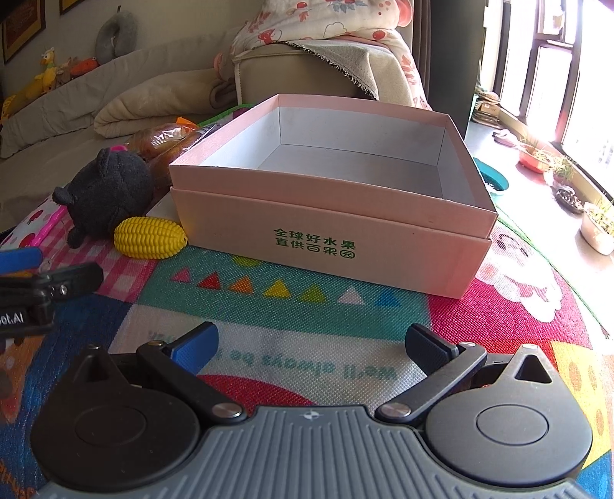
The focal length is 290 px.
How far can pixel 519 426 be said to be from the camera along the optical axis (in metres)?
0.04

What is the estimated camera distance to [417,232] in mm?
142

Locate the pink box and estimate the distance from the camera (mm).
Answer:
[334, 215], 152 mm

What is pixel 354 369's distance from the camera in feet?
0.45

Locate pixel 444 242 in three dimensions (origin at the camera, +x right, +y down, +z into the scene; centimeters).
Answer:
(7.0, -0.8, 13.9)

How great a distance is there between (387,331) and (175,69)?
1.15 meters

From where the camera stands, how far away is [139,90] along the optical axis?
0.57 metres

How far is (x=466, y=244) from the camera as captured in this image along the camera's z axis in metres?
0.14

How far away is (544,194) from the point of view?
1.35 m

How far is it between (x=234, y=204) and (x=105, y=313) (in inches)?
4.68

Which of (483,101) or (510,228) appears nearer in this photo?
(510,228)

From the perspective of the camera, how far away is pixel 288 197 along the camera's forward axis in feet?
0.51

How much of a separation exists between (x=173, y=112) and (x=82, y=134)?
59.5 centimetres

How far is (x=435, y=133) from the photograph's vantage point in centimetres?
26.5

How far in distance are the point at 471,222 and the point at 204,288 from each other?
0.527 ft

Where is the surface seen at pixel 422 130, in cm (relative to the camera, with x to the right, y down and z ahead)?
(11.9, -13.7, 26.9)

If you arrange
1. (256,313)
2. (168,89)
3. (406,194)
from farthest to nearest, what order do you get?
(168,89), (256,313), (406,194)

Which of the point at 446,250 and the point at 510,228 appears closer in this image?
the point at 446,250
